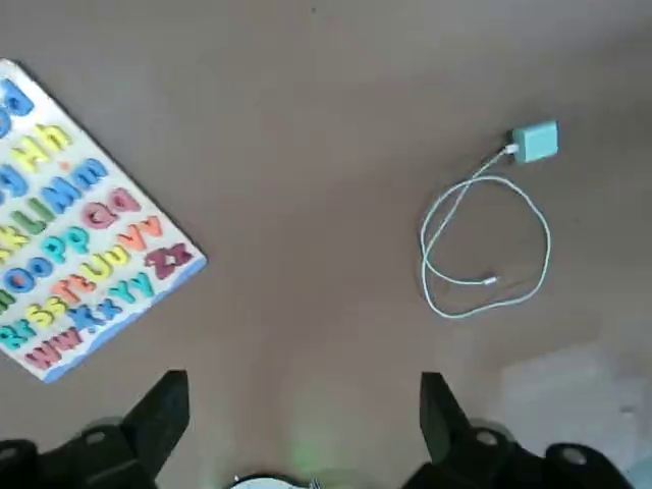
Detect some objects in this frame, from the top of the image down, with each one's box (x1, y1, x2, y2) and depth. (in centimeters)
1. alphabet puzzle board: [0, 60, 206, 382], 49.0 cm
2. white charger with cable: [420, 121, 558, 319], 48.1 cm

